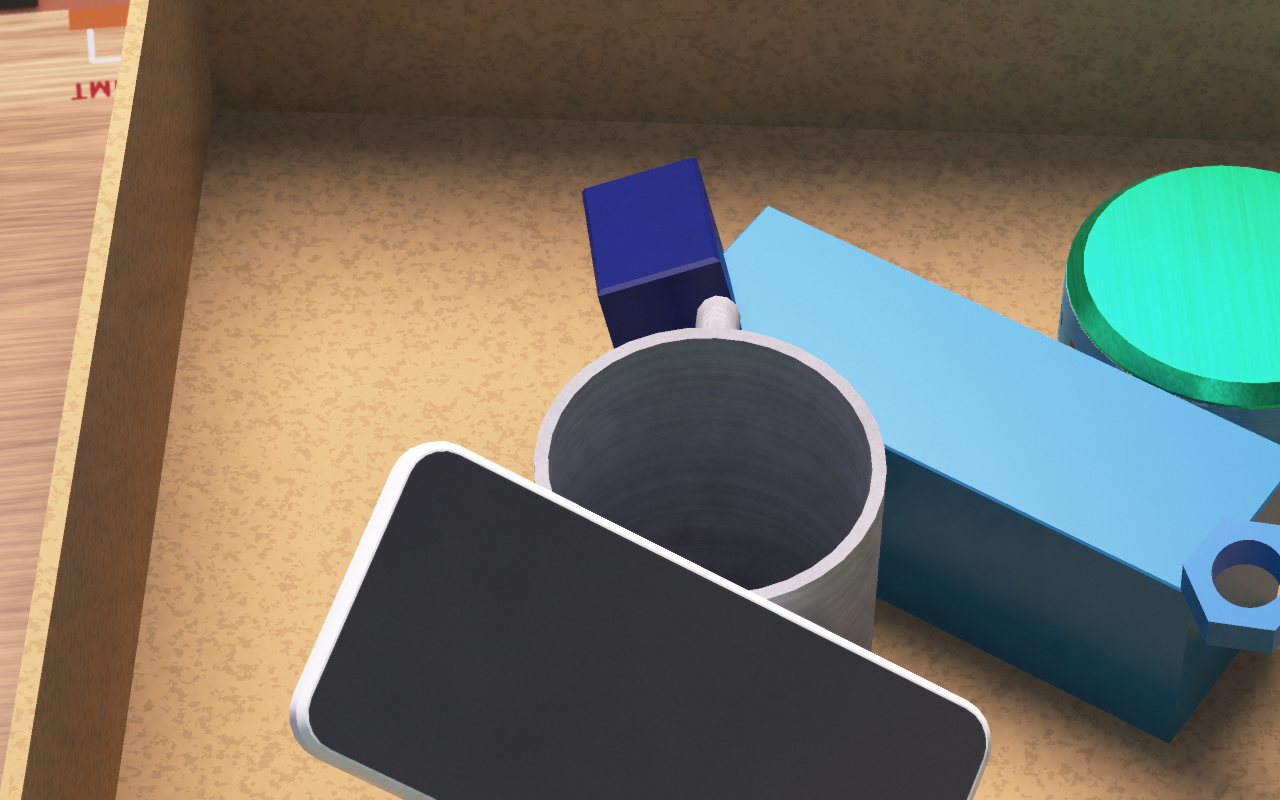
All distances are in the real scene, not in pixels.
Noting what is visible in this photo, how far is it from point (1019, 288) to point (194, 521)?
0.735ft

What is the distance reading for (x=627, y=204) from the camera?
41.06 inches

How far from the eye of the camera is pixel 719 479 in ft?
3.193

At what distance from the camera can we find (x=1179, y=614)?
988 mm

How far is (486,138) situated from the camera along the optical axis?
3.808 ft

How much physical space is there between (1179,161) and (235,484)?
0.893ft

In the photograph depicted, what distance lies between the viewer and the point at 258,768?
101.1 centimetres

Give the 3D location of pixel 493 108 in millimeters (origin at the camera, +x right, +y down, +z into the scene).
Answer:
(-39, -78, 1164)

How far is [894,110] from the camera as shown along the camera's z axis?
1160mm

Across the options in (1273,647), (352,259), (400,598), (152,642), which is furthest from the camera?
(352,259)

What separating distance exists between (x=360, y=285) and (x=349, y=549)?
91 millimetres

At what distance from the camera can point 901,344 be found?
40.76 inches

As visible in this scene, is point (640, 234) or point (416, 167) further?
point (416, 167)

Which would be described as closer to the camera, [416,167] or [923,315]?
[923,315]

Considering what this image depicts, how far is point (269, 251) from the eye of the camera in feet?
3.706

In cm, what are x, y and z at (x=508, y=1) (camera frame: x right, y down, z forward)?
(-3.4, -10.4, 113.6)

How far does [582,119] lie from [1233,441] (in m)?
0.232

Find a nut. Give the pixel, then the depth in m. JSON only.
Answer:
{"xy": [1219, 612], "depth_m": 0.965}
